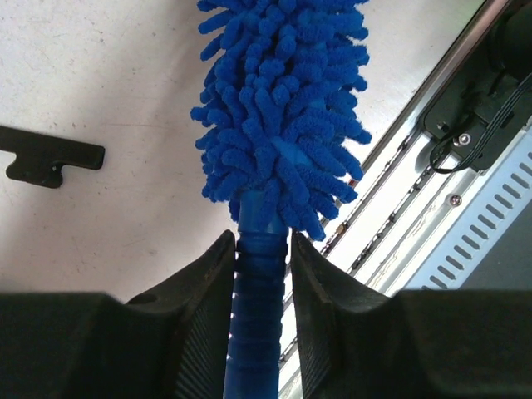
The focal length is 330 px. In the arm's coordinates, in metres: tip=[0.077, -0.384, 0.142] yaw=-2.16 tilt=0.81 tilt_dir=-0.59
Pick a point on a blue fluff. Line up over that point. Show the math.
Blue fluff: at (278, 99)
Going straight down, the gripper lands at: (262, 238)
Gap right in the image ≈ 0.006 m
Gap up in the image ≈ 0.058 m
Image right, in the arm's axes = (cos(yaw), sin(yaw)) = (cos(-2.16), sin(-2.16)) = (-0.556, -0.831)
Image up, in the arm's axes = (-sin(yaw), cos(yaw)) = (0.831, -0.556)
Move = gap right × image right + gap up × image up = 0.006 × (-0.556, -0.831) + 0.058 × (0.831, -0.556) = (0.045, -0.037) m
Goal = tip + move = (0.077, -0.384) + (0.045, -0.037) = (0.122, -0.421) m
Length of the move = √(0.045² + (-0.037)²) = 0.058 m
Lined up already (within 0.02 m)? 0.058 ≥ 0.02, so no
